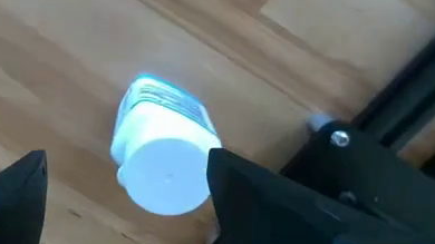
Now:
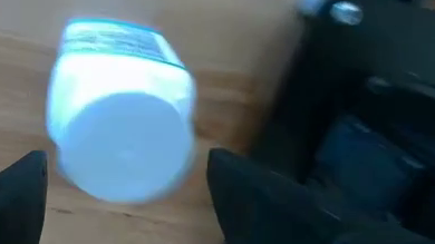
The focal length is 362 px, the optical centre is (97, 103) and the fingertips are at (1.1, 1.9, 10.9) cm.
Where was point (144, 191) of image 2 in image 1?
[173, 211]
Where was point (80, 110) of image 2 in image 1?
[150, 143]
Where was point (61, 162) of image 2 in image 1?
[118, 177]
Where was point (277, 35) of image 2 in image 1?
[287, 137]
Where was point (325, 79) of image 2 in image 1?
[311, 181]
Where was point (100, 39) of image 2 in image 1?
[166, 97]
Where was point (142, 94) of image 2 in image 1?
[191, 145]
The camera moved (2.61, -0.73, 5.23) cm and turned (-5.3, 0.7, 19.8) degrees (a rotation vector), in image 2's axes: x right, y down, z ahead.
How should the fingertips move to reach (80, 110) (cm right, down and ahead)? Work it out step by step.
Same point in image 1: (150, 143)
Lens distortion: small
Corrected for the turn = (150, 143) rotated by (5.3, -0.7, -19.8) degrees = (150, 91)
Disparity in x = 150 - 80 = 70 px
Pixels from centre = 150 - 97 = 53 px
Depth = (focal length * move right - pixels from centre * move ahead) / disparity = (362 * 2.61 - 53 * 5.23) / 70 = (944.82 - 277.19) / 70 = 667.63 / 70 = 9.5 cm
Right of the camera = (x - centre x) * depth / focal length = (80 - 97) * 9.5 / 362 = -0.4 cm
Down from the camera = (y - centre y) * depth / focal length = (110 - 103) * 9.5 / 362 = 0.2 cm
Offset = (right, down, depth) - fingertips = (-0.4, 0.2, 9.5) - (1.1, 1.9, 10.9) = (-1.5, -1.7, -1.4) cm
Is that point where the fingertips would close? no
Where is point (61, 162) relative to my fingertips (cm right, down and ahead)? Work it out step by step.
Same point in image 1: (118, 177)
Lens distortion: small
Corrected for the turn = (118, 177) rotated by (5.3, -0.7, -19.8) degrees = (131, 133)
Disparity in x = 131 - 61 = 70 px
Pixels from centre = 131 - 97 = 34 px
Depth = (focal length * move right - pixels from centre * move ahead) / disparity = (362 * 2.61 - 34 * 5.23) / 70 = (944.82 - 177.82) / 70 = 767 / 70 = 11.0 cm
Right of the camera = (x - centre x) * depth / focal length = (61 - 97) * 11.0 / 362 = -1.1 cm
Down from the camera = (y - centre y) * depth / focal length = (162 - 103) * 11.0 / 362 = 1.8 cm
Offset = (right, down, depth) - fingertips = (-1.1, 1.8, 11.0) - (1.1, 1.9, 10.9) = (-2.2, -0.1, 0.1) cm
Is that point where the fingertips would close? maybe
